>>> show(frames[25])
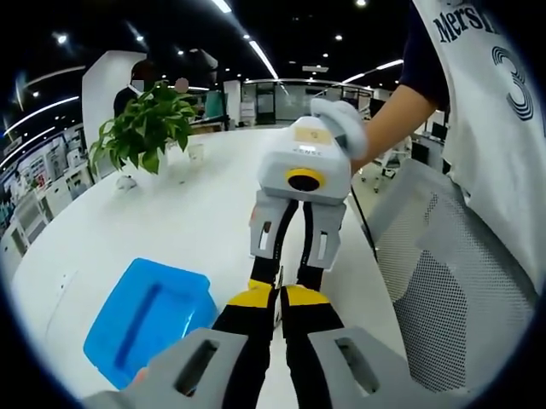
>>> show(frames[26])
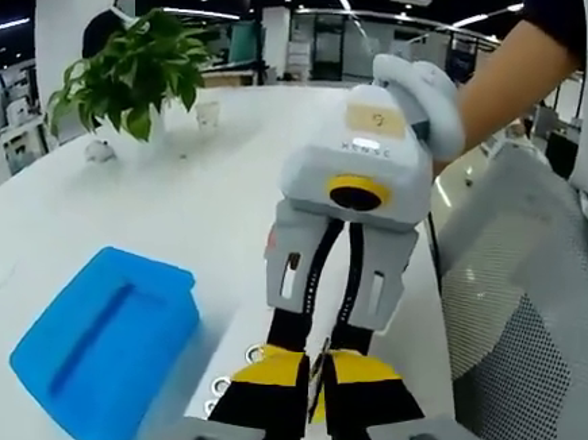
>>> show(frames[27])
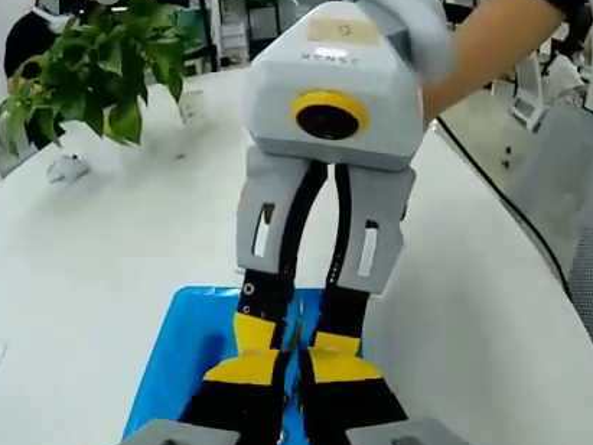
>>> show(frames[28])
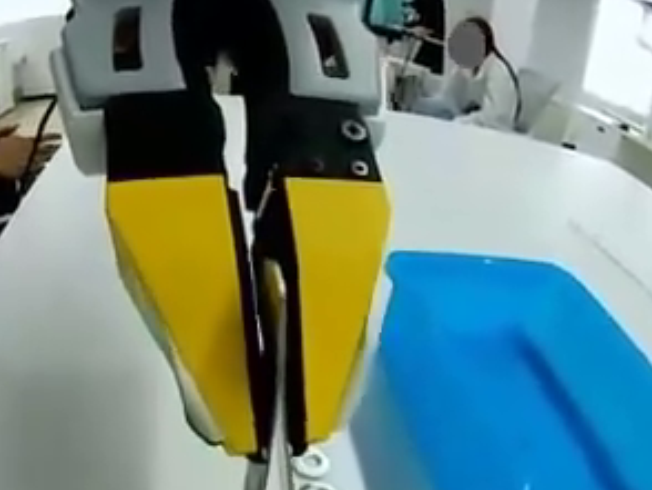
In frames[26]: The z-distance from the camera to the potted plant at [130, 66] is 0.409 metres.
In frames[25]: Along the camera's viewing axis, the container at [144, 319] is 0.151 metres out.
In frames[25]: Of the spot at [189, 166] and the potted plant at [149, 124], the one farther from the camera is the spot at [189, 166].
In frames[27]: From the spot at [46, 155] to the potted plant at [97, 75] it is 0.610 metres.
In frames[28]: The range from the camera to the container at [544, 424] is 0.213 metres.
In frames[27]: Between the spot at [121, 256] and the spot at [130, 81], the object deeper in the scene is the spot at [130, 81].
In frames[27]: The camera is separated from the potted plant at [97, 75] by 0.348 metres.
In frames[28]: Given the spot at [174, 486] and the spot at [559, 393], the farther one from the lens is the spot at [559, 393].
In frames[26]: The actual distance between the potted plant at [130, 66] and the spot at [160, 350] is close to 0.487 metres.
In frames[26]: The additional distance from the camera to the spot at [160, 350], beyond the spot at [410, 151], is 0.082 metres.
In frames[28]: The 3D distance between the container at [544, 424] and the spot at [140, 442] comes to 0.196 metres.
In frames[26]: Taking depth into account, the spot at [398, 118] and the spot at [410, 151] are 0.017 metres apart.
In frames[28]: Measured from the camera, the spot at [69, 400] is 0.175 metres away.
